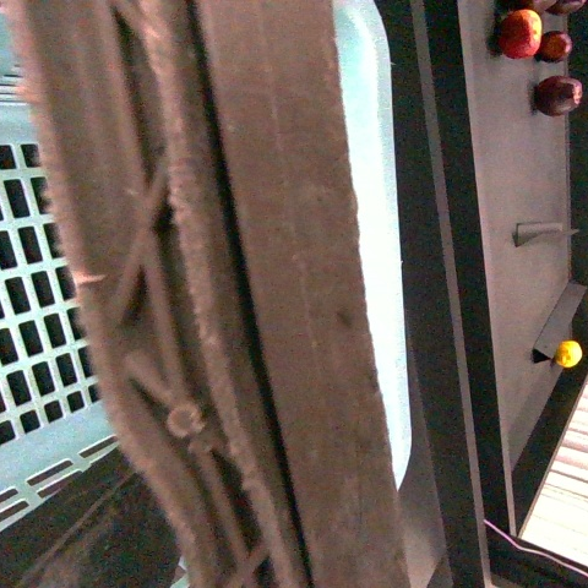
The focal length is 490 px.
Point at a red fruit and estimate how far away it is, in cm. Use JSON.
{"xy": [521, 27], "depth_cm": 80.4}
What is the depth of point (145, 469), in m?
0.07
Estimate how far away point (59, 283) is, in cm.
31.2
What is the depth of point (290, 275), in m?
0.08
